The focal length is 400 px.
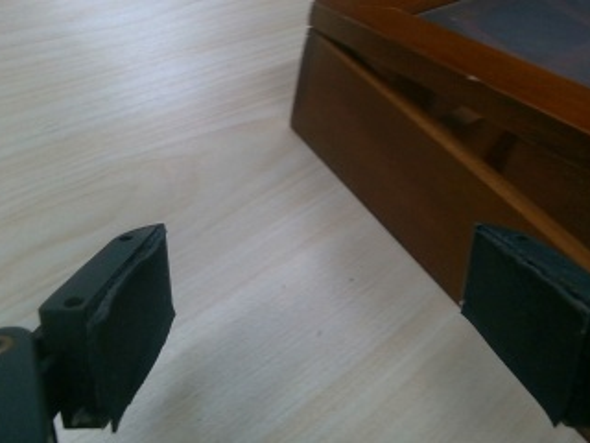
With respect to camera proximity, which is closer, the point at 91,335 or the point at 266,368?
the point at 91,335

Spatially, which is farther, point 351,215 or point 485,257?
point 351,215

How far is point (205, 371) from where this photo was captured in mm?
131

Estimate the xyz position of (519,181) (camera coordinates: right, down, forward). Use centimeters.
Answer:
(7.5, -1.3, 13.6)

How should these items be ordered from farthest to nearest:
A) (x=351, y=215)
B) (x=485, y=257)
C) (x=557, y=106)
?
(x=351, y=215), (x=557, y=106), (x=485, y=257)

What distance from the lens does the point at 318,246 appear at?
165mm

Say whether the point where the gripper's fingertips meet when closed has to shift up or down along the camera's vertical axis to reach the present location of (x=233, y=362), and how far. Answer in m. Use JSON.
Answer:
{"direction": "down", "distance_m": 0.040}

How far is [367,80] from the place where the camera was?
0.152 metres

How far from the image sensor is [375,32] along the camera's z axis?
0.146m

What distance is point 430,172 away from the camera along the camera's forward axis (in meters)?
0.146

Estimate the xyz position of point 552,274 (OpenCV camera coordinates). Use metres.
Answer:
(0.044, 0.009, 0.071)

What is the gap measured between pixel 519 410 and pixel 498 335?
8.0 centimetres

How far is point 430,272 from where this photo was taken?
16.4cm

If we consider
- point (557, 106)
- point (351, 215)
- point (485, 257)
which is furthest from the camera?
point (351, 215)

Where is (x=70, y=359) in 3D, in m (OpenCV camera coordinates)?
(-0.035, 0.021, 0.061)

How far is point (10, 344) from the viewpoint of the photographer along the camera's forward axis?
58 millimetres

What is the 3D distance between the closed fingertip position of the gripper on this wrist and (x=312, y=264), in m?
0.048

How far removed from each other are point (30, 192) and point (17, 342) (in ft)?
0.401

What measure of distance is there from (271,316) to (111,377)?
0.084 meters

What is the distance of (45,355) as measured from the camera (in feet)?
0.199

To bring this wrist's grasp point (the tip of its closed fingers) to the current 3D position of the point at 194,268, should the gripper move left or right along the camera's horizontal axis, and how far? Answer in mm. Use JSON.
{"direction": "left", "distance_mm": 43}

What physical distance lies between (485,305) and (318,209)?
97mm

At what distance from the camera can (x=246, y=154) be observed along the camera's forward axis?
18.7cm

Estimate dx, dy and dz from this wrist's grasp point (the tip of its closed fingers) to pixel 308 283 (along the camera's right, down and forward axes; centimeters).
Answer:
(0.0, 1.6, 4.2)

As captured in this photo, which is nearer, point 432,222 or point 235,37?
point 432,222

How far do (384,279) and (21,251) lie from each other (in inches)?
5.46

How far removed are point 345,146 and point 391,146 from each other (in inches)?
1.00
